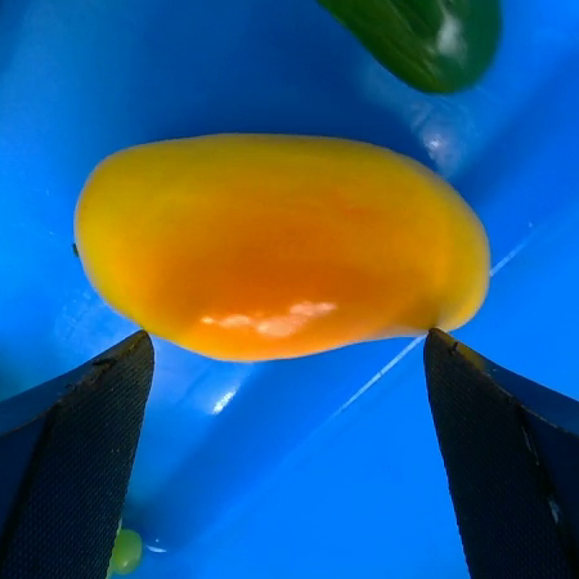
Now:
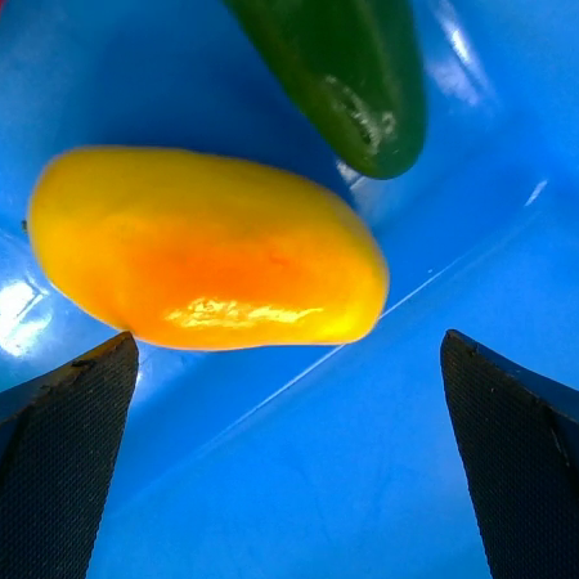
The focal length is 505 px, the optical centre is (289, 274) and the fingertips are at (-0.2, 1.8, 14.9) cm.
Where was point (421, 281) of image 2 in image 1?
[525, 231]
